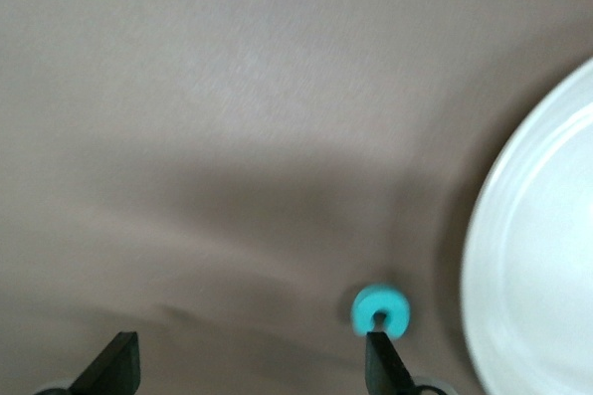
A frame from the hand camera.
- Sideways distance, fingertips to the cream-white plate at pixel x=544, y=280?
A. 132 mm to the left
B. 132 mm to the right
- B
- need the TCP aimed at the cream-white plate at pixel x=544, y=280, camera frame up or down?
A. down
B. up
- B
- What forward distance along the gripper's pointing direction separates the fingertips from the cream-white plate at pixel x=544, y=280?
- 12 mm.
